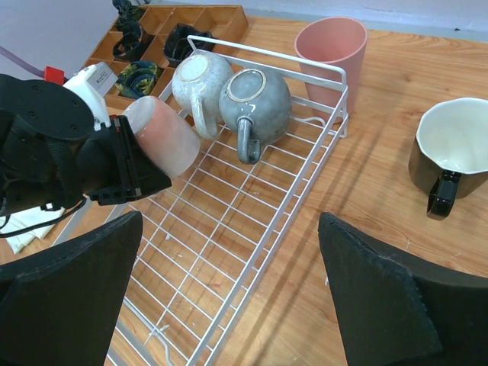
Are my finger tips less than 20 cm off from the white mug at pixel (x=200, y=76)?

No.

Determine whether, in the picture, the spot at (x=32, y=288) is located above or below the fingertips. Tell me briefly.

In the picture, the spot at (x=32, y=288) is below the fingertips.

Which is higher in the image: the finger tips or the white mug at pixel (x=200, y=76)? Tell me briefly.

The white mug at pixel (x=200, y=76) is higher in the image.

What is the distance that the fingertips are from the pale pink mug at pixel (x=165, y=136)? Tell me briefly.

The separation between the fingertips and the pale pink mug at pixel (x=165, y=136) measures 257 mm.

